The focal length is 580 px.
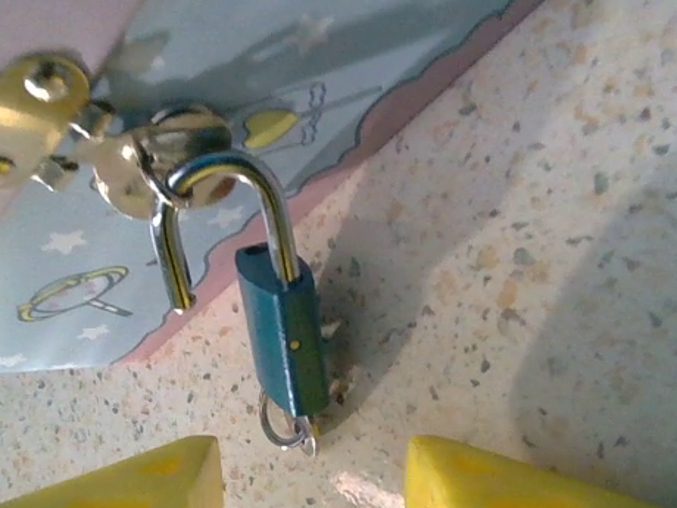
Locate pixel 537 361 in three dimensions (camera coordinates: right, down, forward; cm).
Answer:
(3.1, 1.7, 9.2)

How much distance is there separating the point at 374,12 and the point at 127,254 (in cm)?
6.1

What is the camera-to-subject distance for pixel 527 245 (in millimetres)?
94

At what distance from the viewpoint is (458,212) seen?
102 millimetres

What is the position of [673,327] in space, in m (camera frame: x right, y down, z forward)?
(0.046, 0.010, 0.081)

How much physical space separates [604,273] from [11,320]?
0.343 feet

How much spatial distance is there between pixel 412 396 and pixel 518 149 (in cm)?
4.6

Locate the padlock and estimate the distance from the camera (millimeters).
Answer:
(284, 324), 98 millimeters

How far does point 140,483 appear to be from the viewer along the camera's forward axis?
0.073 metres

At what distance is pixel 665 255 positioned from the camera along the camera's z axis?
0.082m

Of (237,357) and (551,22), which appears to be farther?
(237,357)

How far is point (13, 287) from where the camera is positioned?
0.322 ft

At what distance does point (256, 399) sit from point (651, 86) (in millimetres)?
95

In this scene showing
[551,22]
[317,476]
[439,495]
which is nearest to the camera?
[439,495]

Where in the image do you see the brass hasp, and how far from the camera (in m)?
(24, 127), 0.067 m

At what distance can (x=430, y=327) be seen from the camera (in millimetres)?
103

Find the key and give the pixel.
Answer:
(305, 420)

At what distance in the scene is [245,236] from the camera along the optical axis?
0.389 feet

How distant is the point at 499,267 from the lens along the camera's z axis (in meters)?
0.097

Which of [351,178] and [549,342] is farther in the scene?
[351,178]
